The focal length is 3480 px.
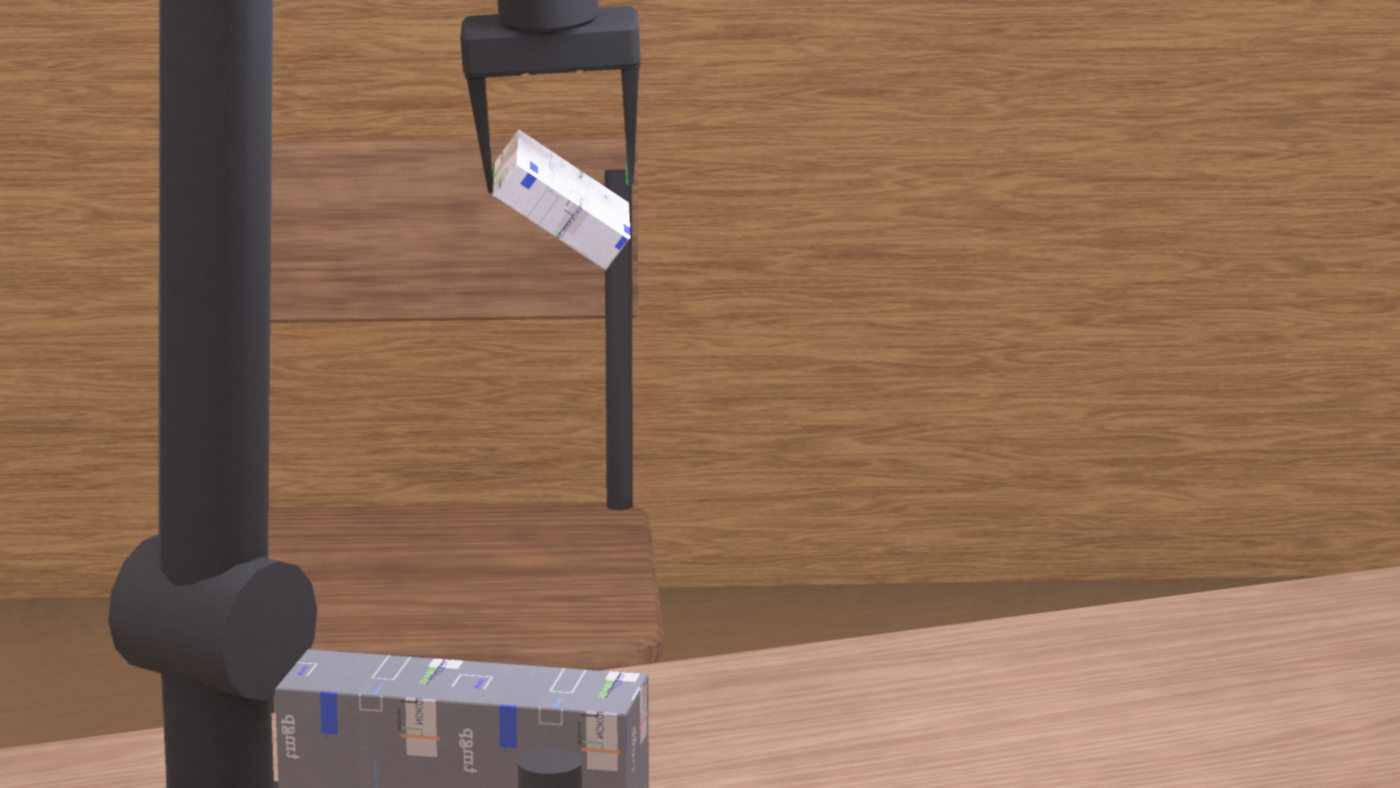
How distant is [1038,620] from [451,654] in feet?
3.02

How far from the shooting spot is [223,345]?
76.59 inches

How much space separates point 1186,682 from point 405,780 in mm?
675

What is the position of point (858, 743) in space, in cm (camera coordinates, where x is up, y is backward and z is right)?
(-22.5, -223.7, 10.2)

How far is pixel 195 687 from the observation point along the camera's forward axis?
1996mm

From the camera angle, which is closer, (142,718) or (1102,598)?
(142,718)

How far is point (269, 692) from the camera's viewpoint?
2.00m

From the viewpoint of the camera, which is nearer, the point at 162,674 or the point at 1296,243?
the point at 162,674

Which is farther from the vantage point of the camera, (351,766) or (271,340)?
(271,340)

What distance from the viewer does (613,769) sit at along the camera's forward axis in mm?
1845

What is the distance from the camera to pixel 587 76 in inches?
177.48

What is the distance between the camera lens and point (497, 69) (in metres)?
2.17

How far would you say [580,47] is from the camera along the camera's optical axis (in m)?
2.17

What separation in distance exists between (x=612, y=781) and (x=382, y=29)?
273.7cm

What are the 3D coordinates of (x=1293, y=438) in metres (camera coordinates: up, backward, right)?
(-0.060, -4.708, 0.803)

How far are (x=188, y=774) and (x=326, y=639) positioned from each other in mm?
1242

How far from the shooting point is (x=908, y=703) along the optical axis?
230.2 centimetres
